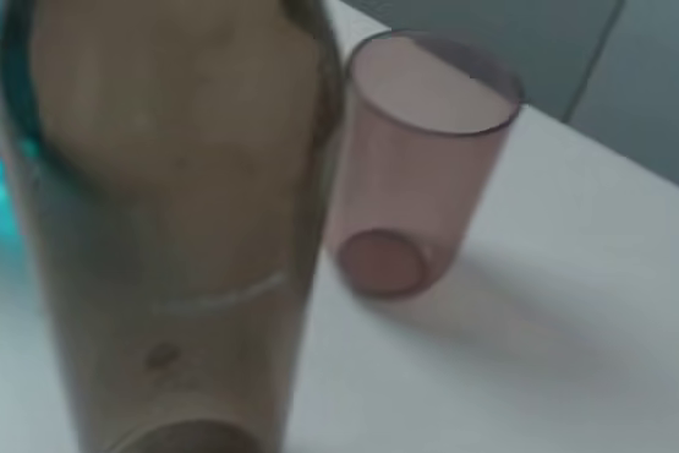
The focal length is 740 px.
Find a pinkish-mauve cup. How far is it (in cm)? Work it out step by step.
Position in the image: (433, 103)
Edge pixels: (407, 295), (442, 38)
Size in pixels = sqrt((442 - 407)^2 + (295 - 38)^2) = 259 px
True size ≈ 11.8 cm
Distance = focal length * true size / size in pixels = 740 * 11.8 / 259 = 33.7 cm
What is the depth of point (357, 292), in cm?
36.7
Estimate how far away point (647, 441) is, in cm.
34.9
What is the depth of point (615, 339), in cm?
38.4
